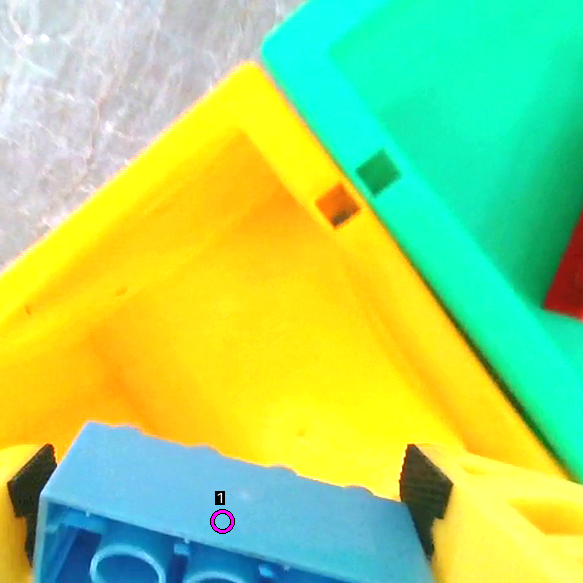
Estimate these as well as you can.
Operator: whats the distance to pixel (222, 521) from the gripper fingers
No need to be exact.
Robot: roughly 2 cm
